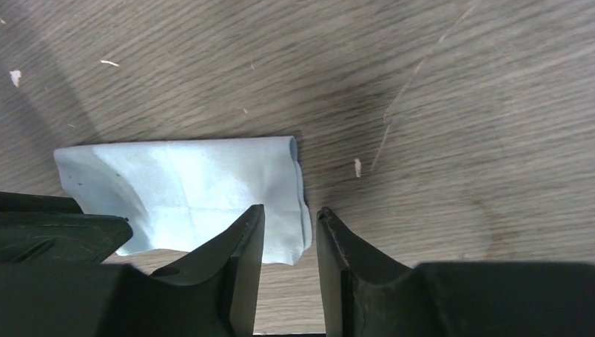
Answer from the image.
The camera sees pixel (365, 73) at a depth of 12.0 cm.
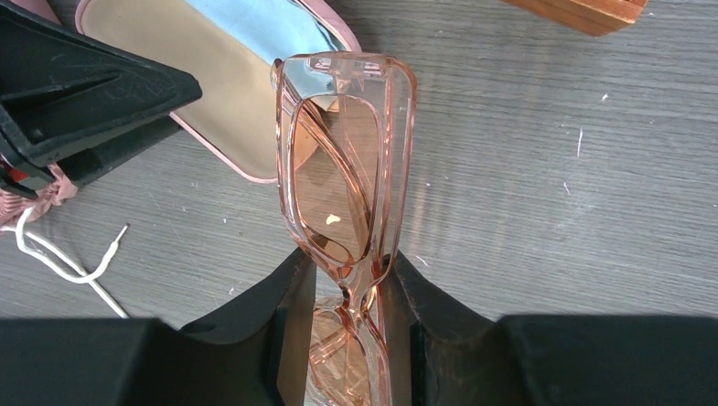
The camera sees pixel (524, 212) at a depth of 23.4 cm.
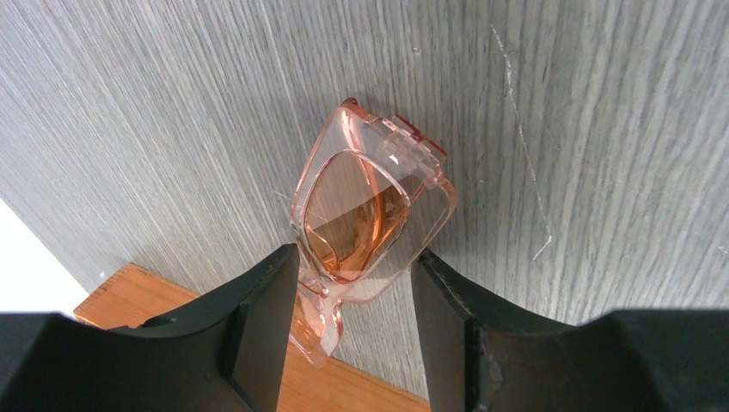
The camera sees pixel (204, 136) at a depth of 15.9 cm.
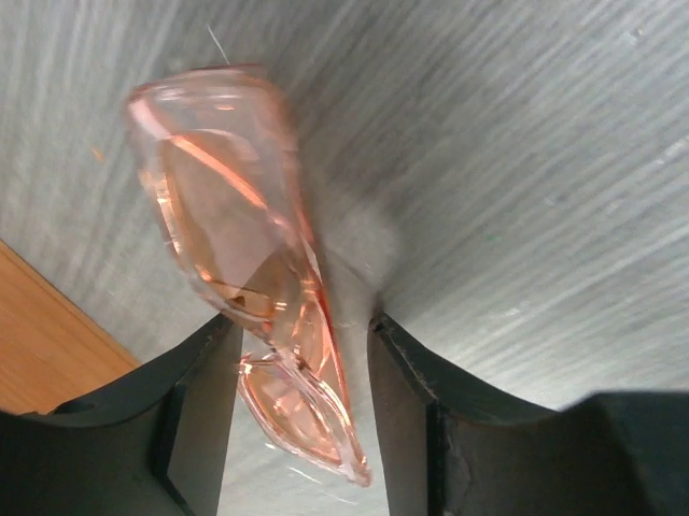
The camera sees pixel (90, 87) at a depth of 12.0 cm.
